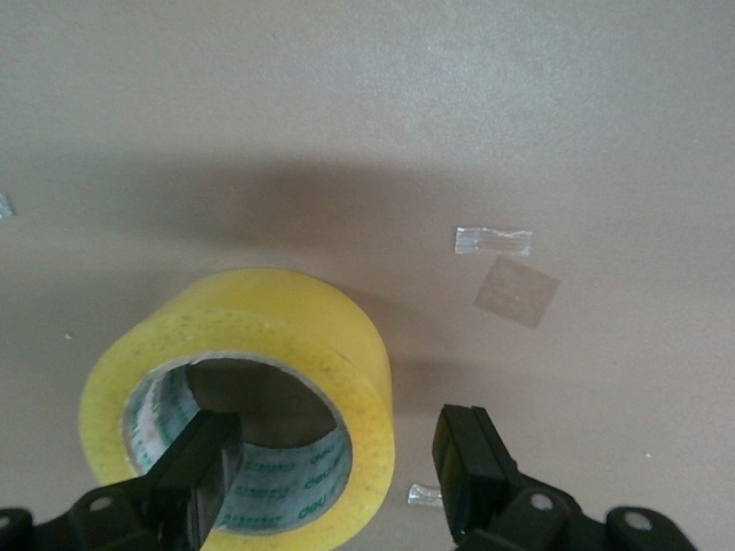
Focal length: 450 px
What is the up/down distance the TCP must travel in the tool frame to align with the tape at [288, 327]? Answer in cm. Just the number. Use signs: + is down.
-4.7
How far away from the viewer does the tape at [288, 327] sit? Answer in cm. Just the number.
13.9
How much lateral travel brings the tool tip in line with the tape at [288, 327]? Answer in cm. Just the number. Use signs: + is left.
+1.5
